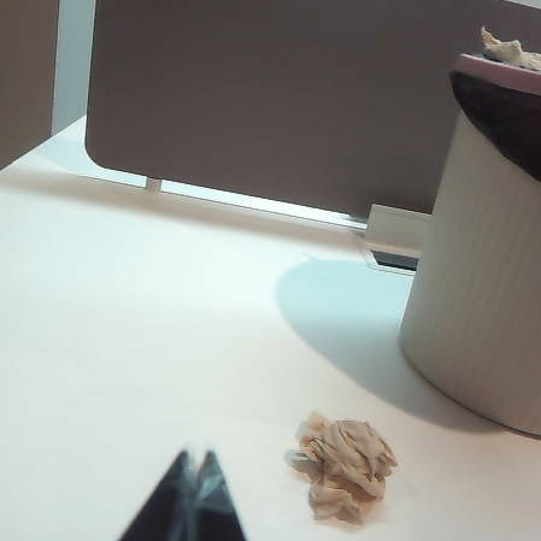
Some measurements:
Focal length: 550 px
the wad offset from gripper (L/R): 63 millimetres to the right
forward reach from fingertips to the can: 276 millimetres
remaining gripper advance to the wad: 162 millimetres
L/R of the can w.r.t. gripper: right
